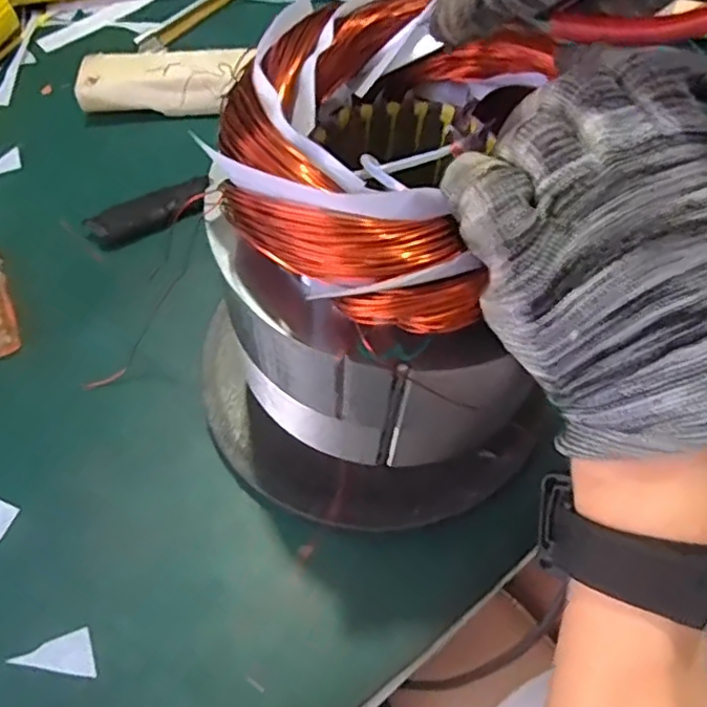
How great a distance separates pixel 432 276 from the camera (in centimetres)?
20.7

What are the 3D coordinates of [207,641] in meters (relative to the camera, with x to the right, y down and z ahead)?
(-0.071, 0.140, 0.325)

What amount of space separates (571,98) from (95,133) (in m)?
0.393

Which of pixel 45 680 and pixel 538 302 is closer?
pixel 538 302

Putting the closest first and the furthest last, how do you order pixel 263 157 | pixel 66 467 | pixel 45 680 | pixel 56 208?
pixel 263 157 < pixel 45 680 < pixel 66 467 < pixel 56 208

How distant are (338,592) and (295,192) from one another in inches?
8.14

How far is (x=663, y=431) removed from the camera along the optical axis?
219mm

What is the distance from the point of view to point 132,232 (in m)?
0.430

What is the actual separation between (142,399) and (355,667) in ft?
0.613

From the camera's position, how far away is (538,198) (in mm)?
189

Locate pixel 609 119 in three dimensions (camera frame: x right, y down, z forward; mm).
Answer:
(74, -67, 195)

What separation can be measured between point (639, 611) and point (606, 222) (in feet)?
0.423

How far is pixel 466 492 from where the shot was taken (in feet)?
1.115

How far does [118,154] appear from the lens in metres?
0.471

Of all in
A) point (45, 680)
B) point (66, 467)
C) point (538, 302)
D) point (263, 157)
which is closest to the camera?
point (538, 302)

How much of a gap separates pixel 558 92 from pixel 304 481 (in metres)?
0.226

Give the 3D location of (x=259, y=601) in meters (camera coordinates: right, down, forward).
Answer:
(-0.046, 0.122, 0.329)

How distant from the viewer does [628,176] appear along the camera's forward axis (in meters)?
0.192

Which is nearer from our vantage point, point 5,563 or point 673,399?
point 673,399

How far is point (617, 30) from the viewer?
0.730 ft

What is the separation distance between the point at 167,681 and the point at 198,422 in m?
0.130

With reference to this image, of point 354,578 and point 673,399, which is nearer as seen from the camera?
point 673,399

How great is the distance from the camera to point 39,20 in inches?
22.14
